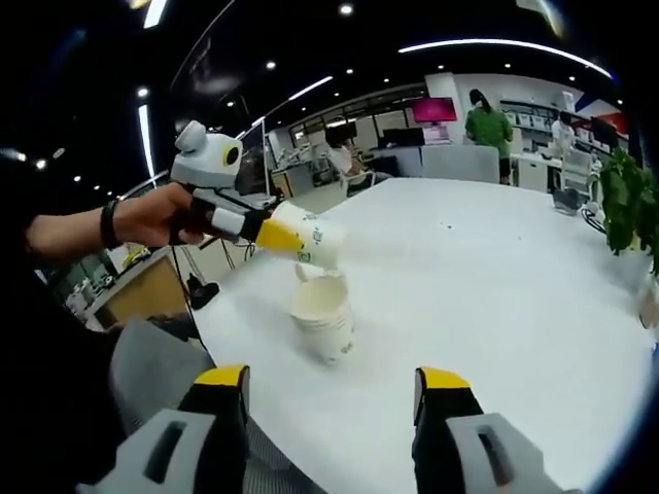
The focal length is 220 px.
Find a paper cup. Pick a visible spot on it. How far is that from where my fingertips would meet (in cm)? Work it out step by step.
Where the fingertips would meet: at (348, 352), depth ≈ 12.8 cm
Paper cup: at (321, 236), depth ≈ 24.0 cm
Ahead = object depth - fingertip depth = 24.0 - 12.8 = 11.2 cm
Right of the fingertips ≈ -2.1 cm
Down from the fingertips ≈ -8.6 cm
Distance = √(ahead² + right² + down²) = √(11.2² + (-2.1)² + (-8.6)²) = 14.3 cm
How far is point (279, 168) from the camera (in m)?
4.867
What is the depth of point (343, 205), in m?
0.915
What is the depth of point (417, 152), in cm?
340.3
